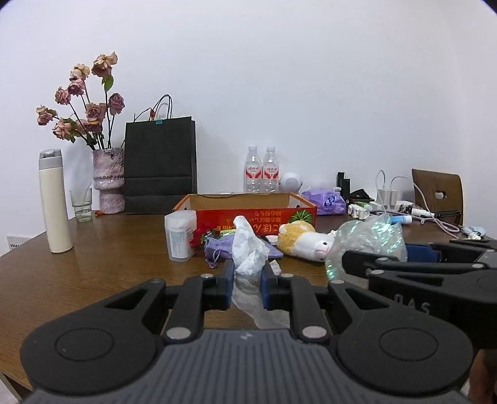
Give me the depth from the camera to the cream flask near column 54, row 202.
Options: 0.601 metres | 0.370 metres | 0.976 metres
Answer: 0.370 metres
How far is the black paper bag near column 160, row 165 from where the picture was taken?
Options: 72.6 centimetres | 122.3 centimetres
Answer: 72.6 centimetres
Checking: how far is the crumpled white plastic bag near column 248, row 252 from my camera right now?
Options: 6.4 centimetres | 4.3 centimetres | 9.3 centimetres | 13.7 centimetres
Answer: 13.7 centimetres
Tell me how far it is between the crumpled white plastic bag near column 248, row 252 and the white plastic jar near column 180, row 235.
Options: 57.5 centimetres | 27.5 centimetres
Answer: 27.5 centimetres
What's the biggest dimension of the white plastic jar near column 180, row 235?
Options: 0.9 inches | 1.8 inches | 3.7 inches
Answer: 3.7 inches
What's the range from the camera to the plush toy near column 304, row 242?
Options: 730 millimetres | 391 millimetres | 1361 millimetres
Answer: 391 millimetres
